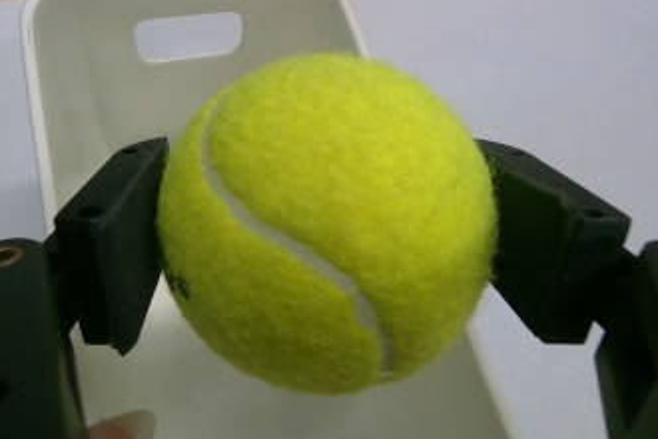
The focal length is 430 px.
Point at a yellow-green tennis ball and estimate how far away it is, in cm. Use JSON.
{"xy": [326, 220], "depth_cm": 5.4}
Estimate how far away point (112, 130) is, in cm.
18.7
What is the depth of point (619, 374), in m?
0.07
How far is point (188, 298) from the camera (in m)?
0.07
